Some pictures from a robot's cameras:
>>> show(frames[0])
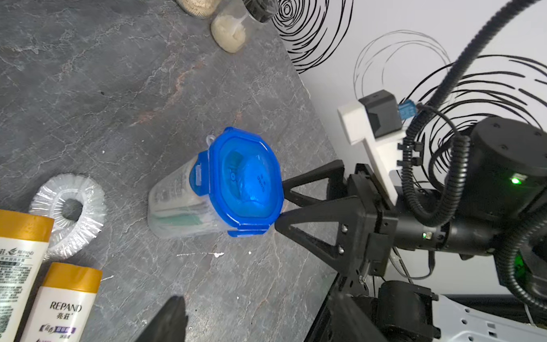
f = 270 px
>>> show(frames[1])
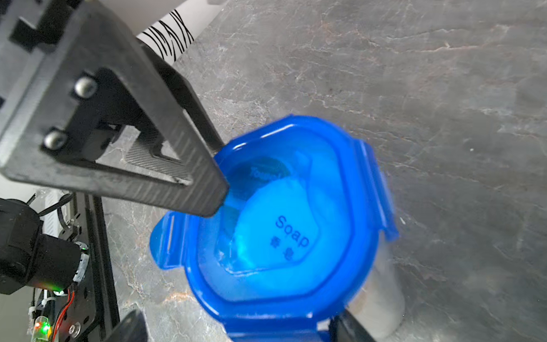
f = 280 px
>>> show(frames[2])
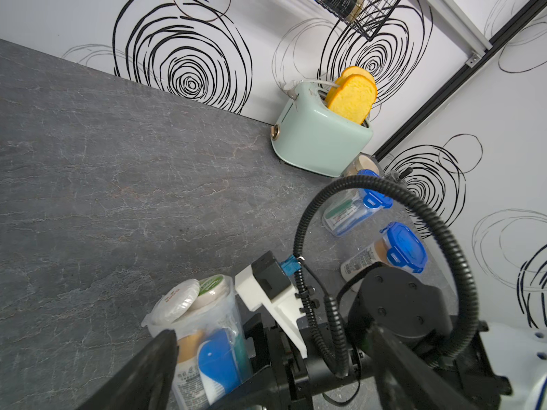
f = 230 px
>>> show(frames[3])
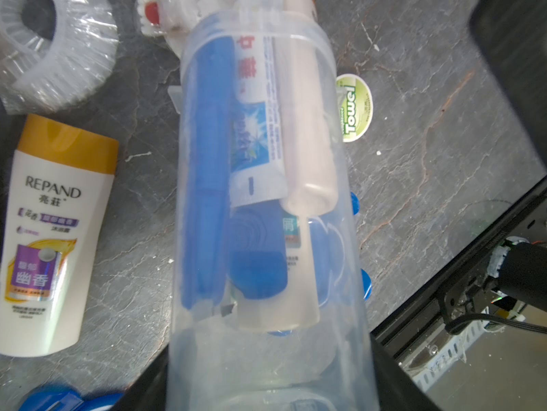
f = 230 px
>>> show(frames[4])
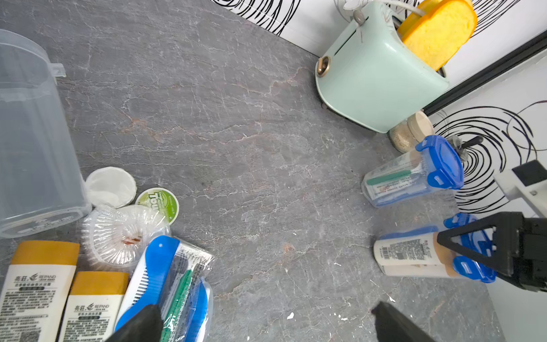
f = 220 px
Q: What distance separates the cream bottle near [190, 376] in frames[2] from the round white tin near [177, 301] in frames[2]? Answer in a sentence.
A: The vector from the cream bottle near [190, 376] in frames[2] to the round white tin near [177, 301] in frames[2] has a length of 5.8 cm.
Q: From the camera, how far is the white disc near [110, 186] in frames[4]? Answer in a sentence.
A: The range from the camera to the white disc near [110, 186] in frames[4] is 23.5 cm.
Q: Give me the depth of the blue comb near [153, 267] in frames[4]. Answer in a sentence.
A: The image puts the blue comb near [153, 267] in frames[4] at a depth of 21.4 cm.
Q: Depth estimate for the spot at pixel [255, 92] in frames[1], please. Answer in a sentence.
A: The distance between the lens and the spot at pixel [255, 92] in frames[1] is 38.1 cm.
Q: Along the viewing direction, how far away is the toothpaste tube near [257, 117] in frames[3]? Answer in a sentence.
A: The distance between the lens and the toothpaste tube near [257, 117] in frames[3] is 8.4 cm.
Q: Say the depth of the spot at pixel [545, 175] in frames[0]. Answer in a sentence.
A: The range from the camera to the spot at pixel [545, 175] in frames[0] is 20.0 cm.
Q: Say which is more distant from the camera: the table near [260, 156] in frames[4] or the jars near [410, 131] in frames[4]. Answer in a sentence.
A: Between the table near [260, 156] in frames[4] and the jars near [410, 131] in frames[4], the greater distance from the camera belongs to the jars.
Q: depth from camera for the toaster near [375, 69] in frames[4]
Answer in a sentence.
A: From the lens, the toaster near [375, 69] in frames[4] is about 41.0 cm away.
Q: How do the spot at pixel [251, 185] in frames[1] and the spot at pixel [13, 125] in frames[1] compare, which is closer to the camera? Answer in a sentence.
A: Of the spot at pixel [251, 185] in frames[1] and the spot at pixel [13, 125] in frames[1], the shallower in depth is the spot at pixel [13, 125] in frames[1].
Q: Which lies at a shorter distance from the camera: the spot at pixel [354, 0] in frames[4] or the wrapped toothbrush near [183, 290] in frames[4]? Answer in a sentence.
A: Of the spot at pixel [354, 0] in frames[4] and the wrapped toothbrush near [183, 290] in frames[4], nearest the camera position is the wrapped toothbrush near [183, 290] in frames[4].
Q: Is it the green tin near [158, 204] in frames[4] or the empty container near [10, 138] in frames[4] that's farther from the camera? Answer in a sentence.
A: Comparing the green tin near [158, 204] in frames[4] with the empty container near [10, 138] in frames[4], the object at greater depth is the green tin.
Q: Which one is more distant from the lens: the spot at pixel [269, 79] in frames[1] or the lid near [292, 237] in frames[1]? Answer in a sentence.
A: As for the spot at pixel [269, 79] in frames[1] and the lid near [292, 237] in frames[1], the farther away is the spot at pixel [269, 79] in frames[1].
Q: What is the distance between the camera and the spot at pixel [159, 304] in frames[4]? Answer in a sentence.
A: Along the camera's viewing axis, the spot at pixel [159, 304] in frames[4] is 20.6 cm out.
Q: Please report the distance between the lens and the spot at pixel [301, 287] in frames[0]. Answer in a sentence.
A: The range from the camera to the spot at pixel [301, 287] in frames[0] is 45.8 cm.
